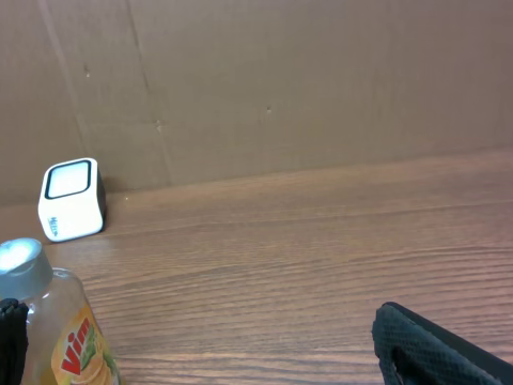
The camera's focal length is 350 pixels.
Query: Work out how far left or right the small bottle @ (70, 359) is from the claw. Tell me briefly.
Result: Something like 8.5 centimetres left.
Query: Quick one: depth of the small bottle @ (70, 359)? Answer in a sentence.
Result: I'd say 21.1 centimetres.
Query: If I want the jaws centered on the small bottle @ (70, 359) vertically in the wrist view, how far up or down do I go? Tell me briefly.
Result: 11.1 centimetres down in the wrist view.
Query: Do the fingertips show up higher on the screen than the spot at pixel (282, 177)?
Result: No.
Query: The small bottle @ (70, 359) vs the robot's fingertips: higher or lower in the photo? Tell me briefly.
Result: The small bottle @ (70, 359) is lower in the photo.
